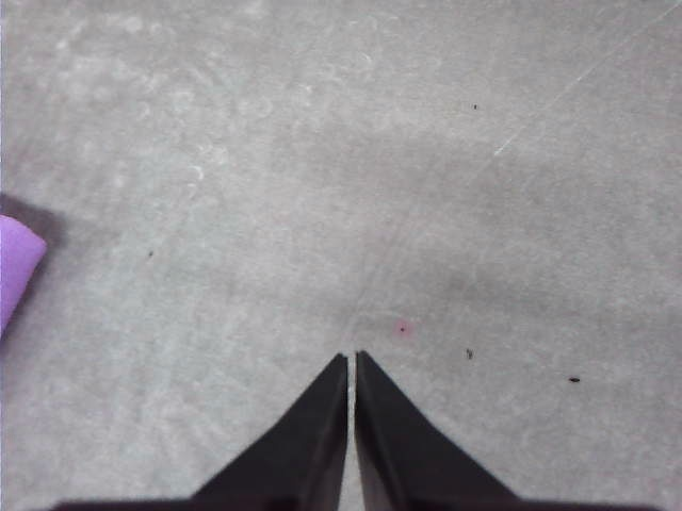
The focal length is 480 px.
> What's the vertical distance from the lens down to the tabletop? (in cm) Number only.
26.5
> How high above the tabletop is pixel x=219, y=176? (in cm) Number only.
0.0
